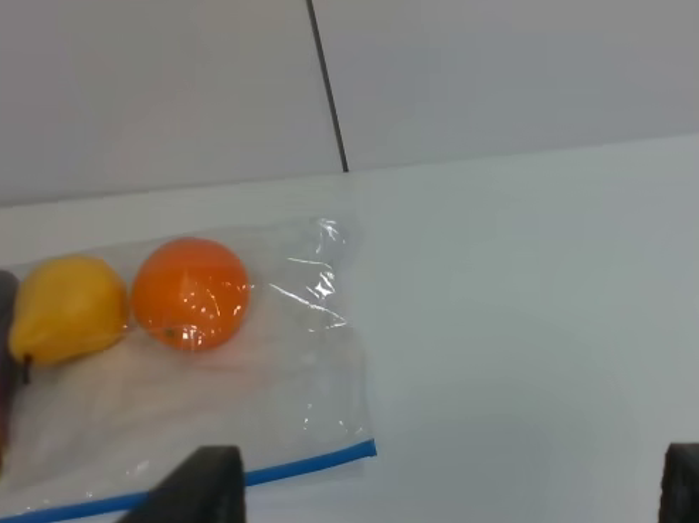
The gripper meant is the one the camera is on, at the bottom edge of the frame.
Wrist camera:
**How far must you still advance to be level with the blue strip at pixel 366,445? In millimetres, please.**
It's 329 mm.

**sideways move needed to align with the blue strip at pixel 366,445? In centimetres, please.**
Best guess: 2.6 cm left.

